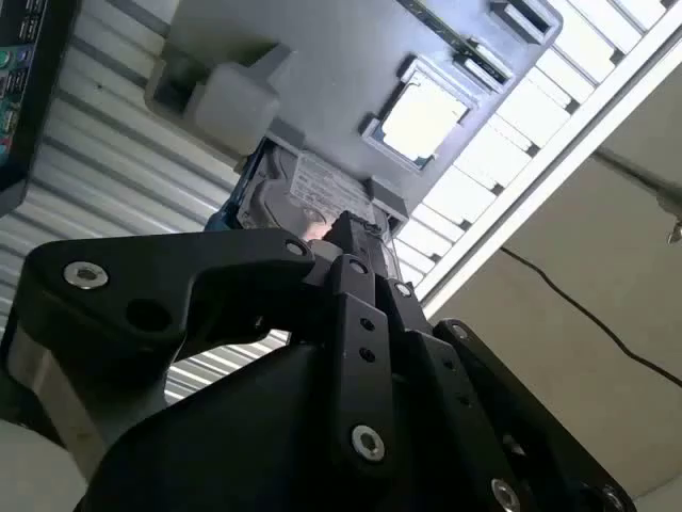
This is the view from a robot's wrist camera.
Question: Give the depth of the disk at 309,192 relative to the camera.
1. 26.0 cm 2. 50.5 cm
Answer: 1. 26.0 cm

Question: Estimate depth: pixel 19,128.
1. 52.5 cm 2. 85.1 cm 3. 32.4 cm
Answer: 3. 32.4 cm

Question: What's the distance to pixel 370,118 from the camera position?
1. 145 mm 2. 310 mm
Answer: 2. 310 mm

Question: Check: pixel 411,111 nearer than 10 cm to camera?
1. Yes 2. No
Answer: 2. No

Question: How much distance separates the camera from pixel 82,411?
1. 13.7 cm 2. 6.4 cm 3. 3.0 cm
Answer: 2. 6.4 cm

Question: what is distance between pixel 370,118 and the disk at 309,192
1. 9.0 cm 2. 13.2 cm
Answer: 1. 9.0 cm

